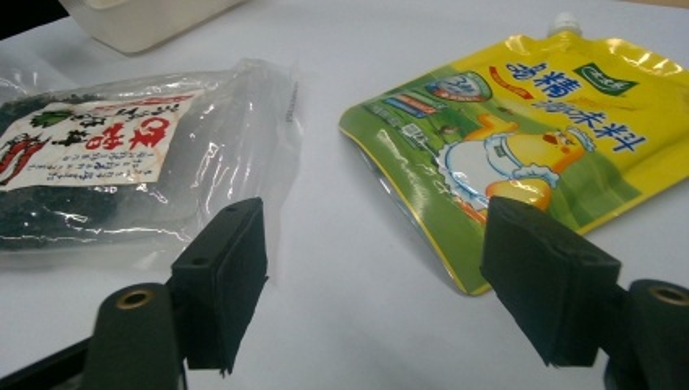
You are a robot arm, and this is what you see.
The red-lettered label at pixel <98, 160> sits 21.1 cm from the camera.
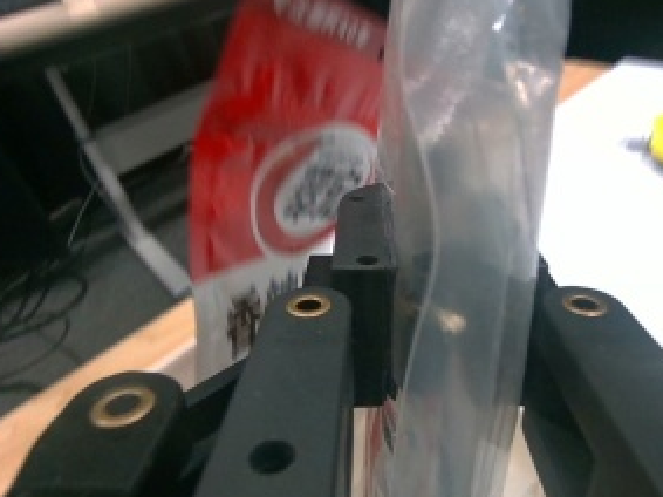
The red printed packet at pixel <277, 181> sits 20.0 cm from the camera.
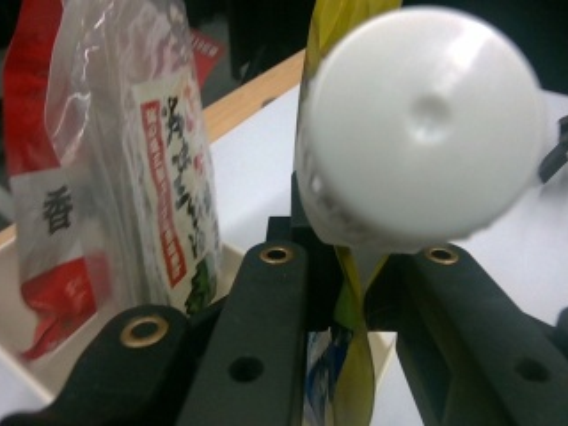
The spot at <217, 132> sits 53.9 cm from the camera.
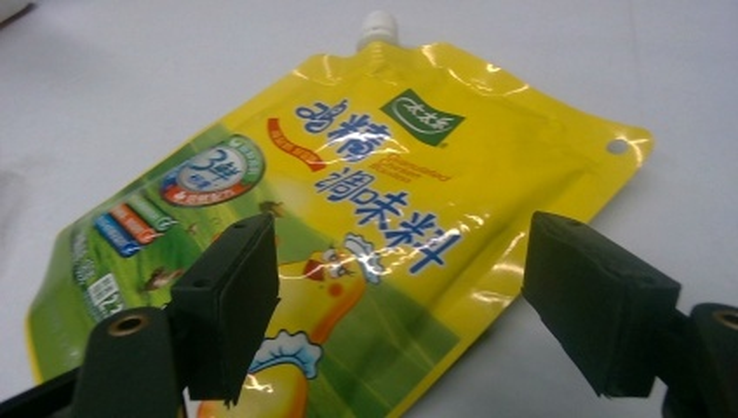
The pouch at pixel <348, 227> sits 12.5 cm from the camera.
